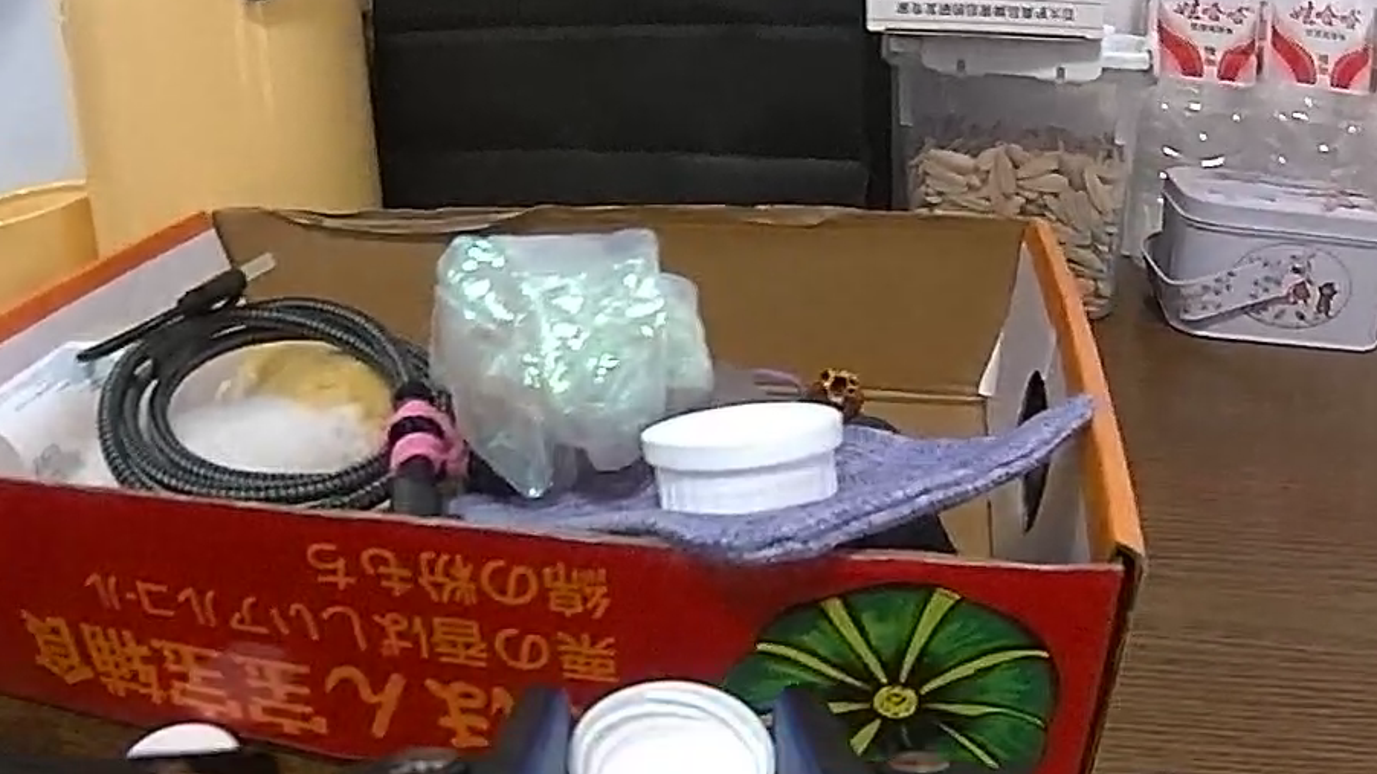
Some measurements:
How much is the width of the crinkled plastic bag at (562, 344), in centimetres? Around 6.1 centimetres.
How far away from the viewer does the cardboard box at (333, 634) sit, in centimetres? Around 21.2 centimetres.
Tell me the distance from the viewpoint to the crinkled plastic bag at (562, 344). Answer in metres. Around 0.239 metres.
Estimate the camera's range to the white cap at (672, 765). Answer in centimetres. Around 12.3 centimetres.
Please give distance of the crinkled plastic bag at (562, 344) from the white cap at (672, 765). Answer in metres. Around 0.131 metres.
